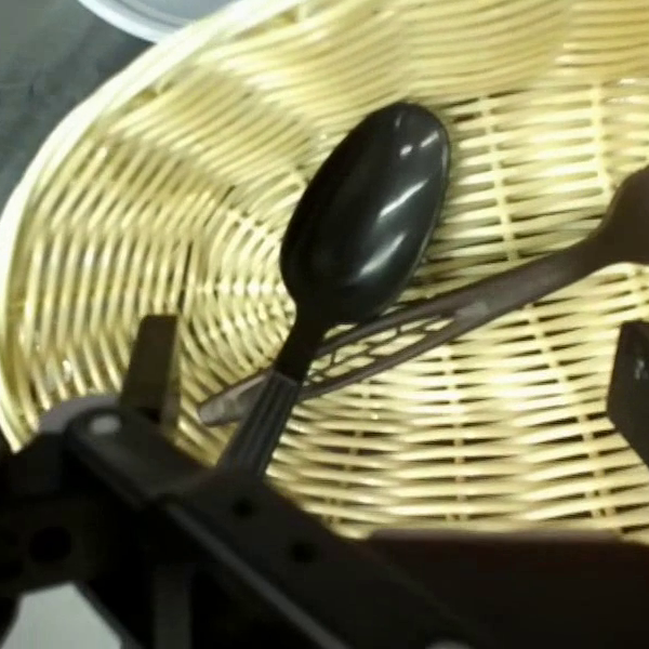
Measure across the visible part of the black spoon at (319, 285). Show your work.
Real span ≈ 2.9 cm
Edges: (280, 266), (376, 314)
Span in pixels = √((376 − 280)² + (314 − 266)²) = 107 px
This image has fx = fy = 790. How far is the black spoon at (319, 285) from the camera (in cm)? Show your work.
Distance from the camera = focal length × real span / span in pixels = 790 × 2.9 / 107 = 21.4 cm
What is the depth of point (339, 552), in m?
0.08
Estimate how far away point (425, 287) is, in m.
0.22
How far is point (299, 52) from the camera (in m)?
0.15
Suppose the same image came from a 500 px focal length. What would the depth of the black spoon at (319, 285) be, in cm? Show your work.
Distance from the camera = focal length × real span / span in pixels = 500 × 2.9 / 107 = 13.6 cm
